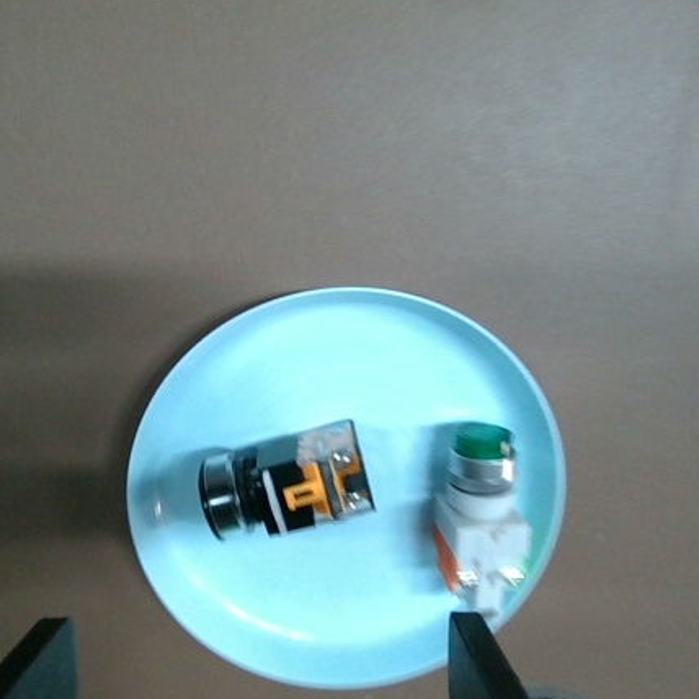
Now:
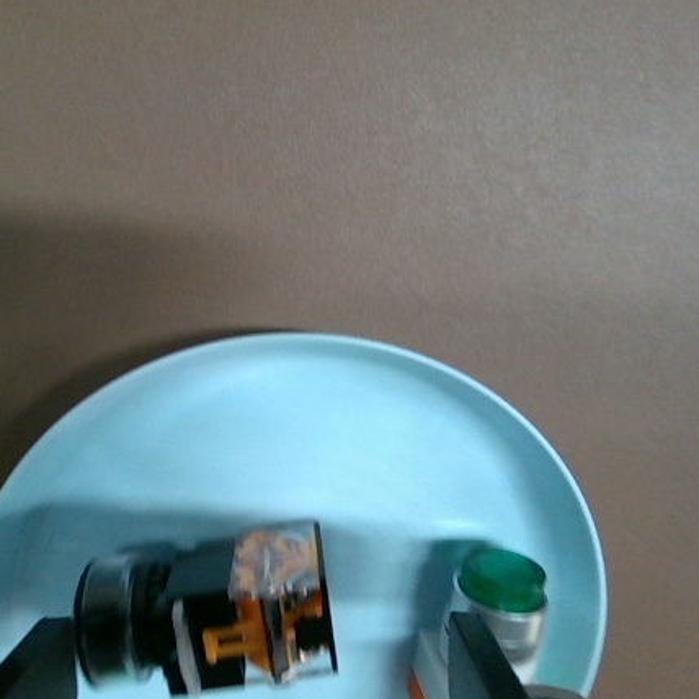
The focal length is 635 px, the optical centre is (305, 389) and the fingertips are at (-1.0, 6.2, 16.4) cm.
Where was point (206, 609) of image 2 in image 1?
[284, 474]
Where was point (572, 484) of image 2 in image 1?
[525, 373]
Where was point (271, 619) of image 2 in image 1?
[327, 477]
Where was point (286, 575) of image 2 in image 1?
[333, 449]
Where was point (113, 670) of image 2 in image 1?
[231, 526]
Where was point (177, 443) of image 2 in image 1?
[247, 378]
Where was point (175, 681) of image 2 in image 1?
[271, 525]
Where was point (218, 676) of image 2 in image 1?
[297, 520]
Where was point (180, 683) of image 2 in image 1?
[274, 526]
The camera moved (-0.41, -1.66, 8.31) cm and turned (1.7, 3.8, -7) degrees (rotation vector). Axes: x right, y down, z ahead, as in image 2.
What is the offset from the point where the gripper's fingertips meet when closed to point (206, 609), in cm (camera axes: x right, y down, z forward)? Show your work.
Match in image 1: (284, 474)
Lens distortion: small
Without the rotation = (284, 474) rotated by (-1.7, -3.8, 7) degrees = (230, 488)
Parallax in y = 488 - 609 = -121 px
Pixels from centre = 488 - 389 = 99 px
Depth = (focal length × move down - pixels from centre × move ahead) / parallax = (635 × (-1.66) - 99 × 8.31) / (-121) = (-1054.1 - 822.69) / (-121) = -1876.79 / (-121) = 15.5 cm
Right of the camera = (x - centre x) × depth / focal length = (206 - 305) × 15.5 / 635 = -2.4 cm
Down from the camera = (y - centre y) × depth / focal length = (609 - 389) × 15.5 / 635 = 5.4 cm
Offset = (right, down, depth) - fingertips = (-2.4, 5.4, 15.5) - (-1.0, 6.2, 16.4) = (-1.4, -0.8, -0.9) cm
Would the fingertips close on that exact spot? yes
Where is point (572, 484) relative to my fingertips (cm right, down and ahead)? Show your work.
Match in image 1: (525, 373)
Lens distortion: small
Without the rotation = (525, 373) rotated by (-1.7, -3.8, 7) degrees = (478, 416)
Parallax in x = 478 - 572 = -94 px
Pixels from centre = 478 - 305 = 173 px
Depth = (focal length × move right - pixels from centre × move ahead) / parallax = (635 × (-0.41) - 173 × 8.31) / (-94) = (-260.35 - 1437.63) / (-94) = -1697.98 / (-94) = 18.1 cm
Right of the camera = (x - centre x) × depth / focal length = (572 - 305) × 18.1 / 635 = 7.6 cm
Down from the camera = (y - centre y) × depth / focal length = (484 - 389) × 18.1 / 635 = 2.7 cm
Offset = (right, down, depth) - fingertips = (7.6, 2.7, 18.1) - (-1.0, 6.2, 16.4) = (8.6, -3.5, 1.7) cm
Would the fingertips close on that exact spot? no
